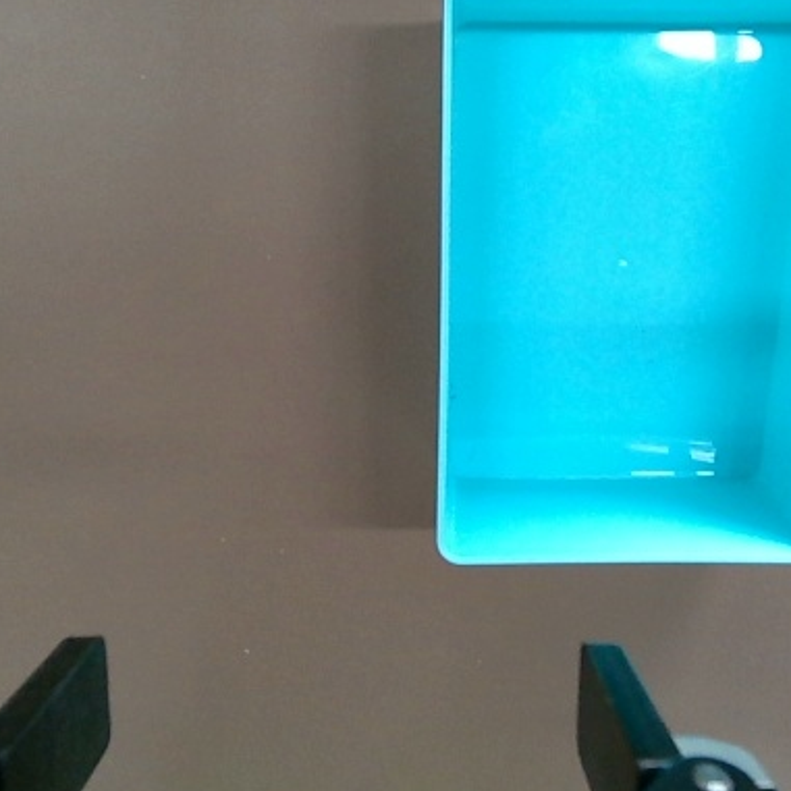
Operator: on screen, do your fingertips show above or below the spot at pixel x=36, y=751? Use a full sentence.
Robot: The fingertips appear above the spot at pixel x=36, y=751 in the camera image.
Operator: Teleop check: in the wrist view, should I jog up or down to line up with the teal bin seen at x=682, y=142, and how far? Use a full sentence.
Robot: The up/down move of the end effector in its own frame that lines it up with the teal bin is 6.4 inches up.
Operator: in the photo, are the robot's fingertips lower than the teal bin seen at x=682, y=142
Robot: Yes.
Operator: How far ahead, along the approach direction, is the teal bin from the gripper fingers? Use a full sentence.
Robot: The teal bin lies ahead of the gripper tips, along the gripper axis, by 14.3 inches.
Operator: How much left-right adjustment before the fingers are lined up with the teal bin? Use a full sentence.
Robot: The horizontal offset in the image from the tool tip to the teal bin is 7.5 inches to the right.
